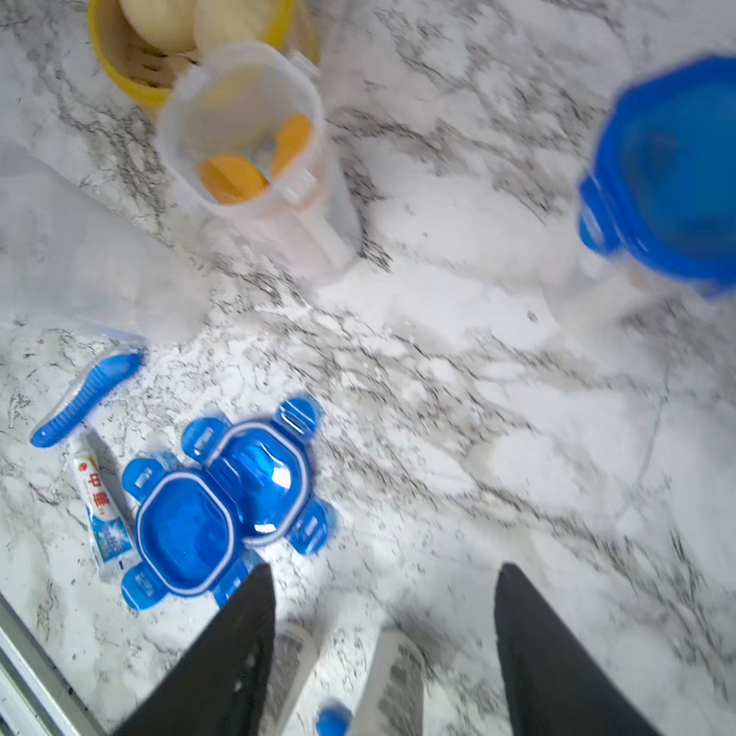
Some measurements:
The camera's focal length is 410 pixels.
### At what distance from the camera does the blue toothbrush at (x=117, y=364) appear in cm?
32.7 cm

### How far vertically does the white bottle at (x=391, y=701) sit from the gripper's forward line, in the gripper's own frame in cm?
15.9 cm down

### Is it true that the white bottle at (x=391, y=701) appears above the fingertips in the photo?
no

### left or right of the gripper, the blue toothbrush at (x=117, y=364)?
left

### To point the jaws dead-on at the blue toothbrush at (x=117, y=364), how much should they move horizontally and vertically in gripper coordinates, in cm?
21.7 cm left; 6.3 cm down

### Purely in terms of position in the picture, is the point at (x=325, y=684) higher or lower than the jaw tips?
lower

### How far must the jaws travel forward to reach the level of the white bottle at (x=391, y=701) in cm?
5.5 cm

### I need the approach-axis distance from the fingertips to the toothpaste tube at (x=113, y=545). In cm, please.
15.2 cm

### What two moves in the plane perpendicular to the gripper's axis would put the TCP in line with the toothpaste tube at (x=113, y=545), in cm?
20.7 cm left; 16.7 cm down

